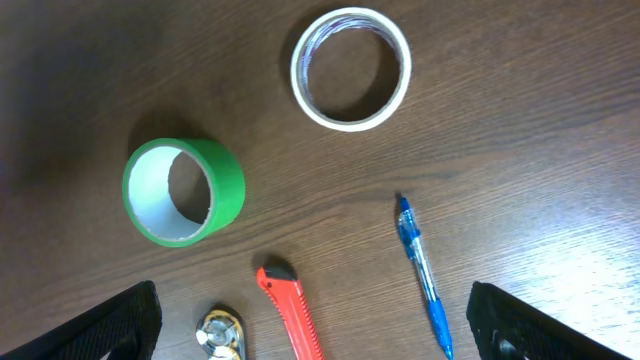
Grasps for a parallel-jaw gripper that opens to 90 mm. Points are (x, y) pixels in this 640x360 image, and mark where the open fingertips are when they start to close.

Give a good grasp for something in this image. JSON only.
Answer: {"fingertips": [[174, 127], [183, 162]]}

